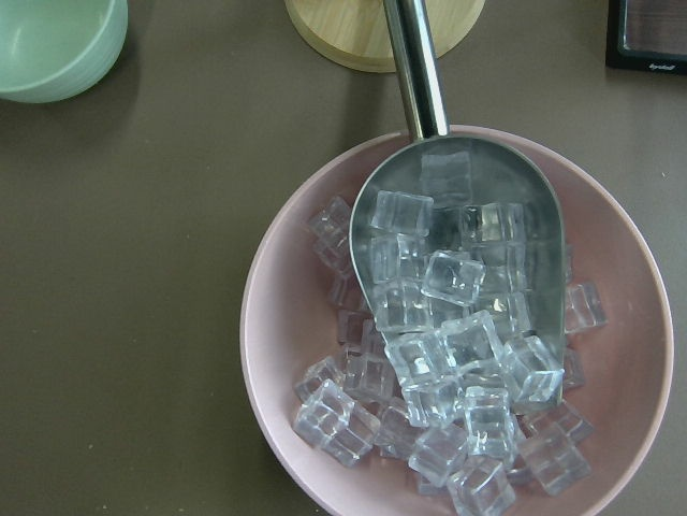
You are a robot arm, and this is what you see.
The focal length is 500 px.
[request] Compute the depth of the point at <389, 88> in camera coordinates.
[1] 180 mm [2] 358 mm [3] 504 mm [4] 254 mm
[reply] 2
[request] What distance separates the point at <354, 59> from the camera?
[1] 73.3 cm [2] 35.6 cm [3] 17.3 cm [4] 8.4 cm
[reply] 2
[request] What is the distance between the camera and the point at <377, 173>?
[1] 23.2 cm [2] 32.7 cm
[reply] 1
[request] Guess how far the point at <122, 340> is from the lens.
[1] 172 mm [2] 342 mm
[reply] 2
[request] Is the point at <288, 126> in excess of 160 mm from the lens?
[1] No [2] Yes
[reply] 2
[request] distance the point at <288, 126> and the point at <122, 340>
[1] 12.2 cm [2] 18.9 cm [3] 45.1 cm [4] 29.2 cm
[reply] 2
